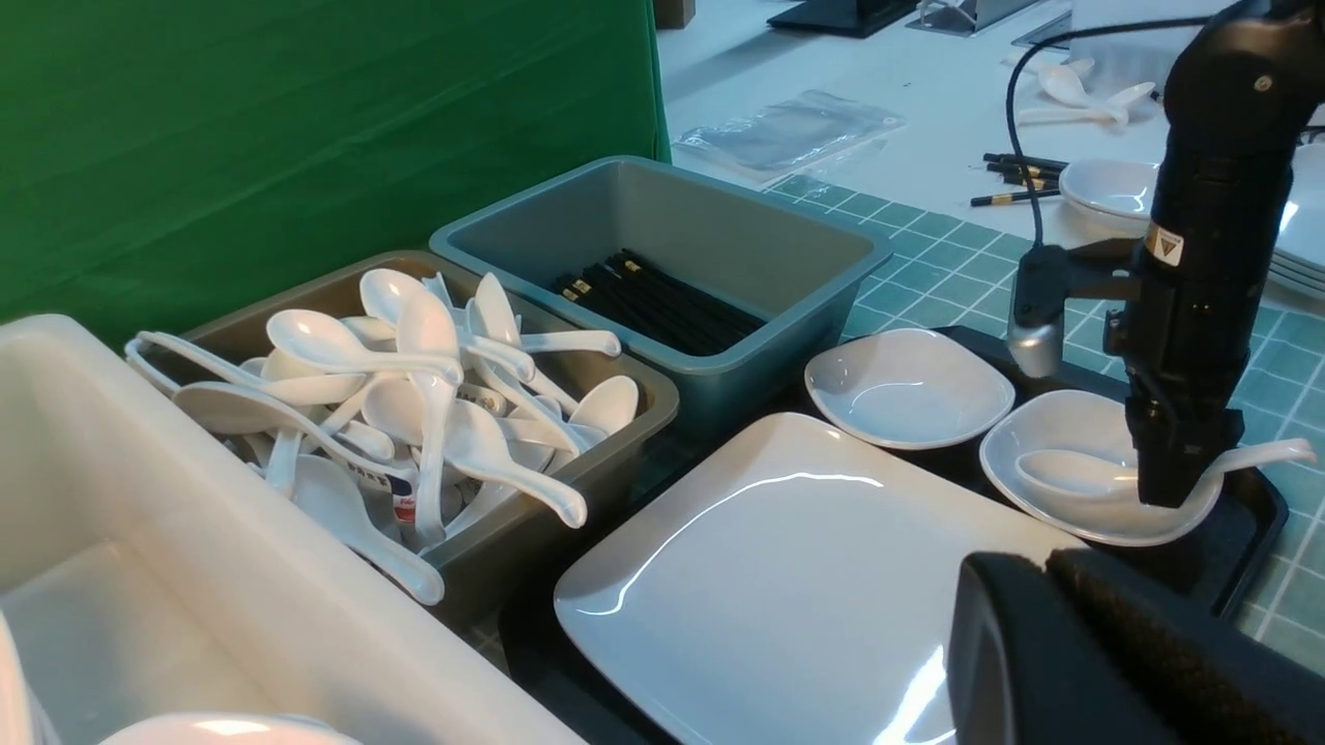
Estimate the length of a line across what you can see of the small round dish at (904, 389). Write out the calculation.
Actual size ≈ 13.6 cm
Edge pixels: (807, 389), (1012, 389)
Size in pixels = 1012 - 807 = 205 px
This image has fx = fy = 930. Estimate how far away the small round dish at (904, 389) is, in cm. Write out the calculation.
Depth = focal length * actual size / size in pixels = 930 * 13.6 / 205 = 61.7 cm
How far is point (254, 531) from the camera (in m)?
0.397
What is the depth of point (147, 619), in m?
0.538
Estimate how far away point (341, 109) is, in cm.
64.6
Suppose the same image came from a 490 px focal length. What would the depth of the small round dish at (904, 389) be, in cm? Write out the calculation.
Depth = focal length * actual size / size in pixels = 490 * 13.6 / 205 = 32.5 cm
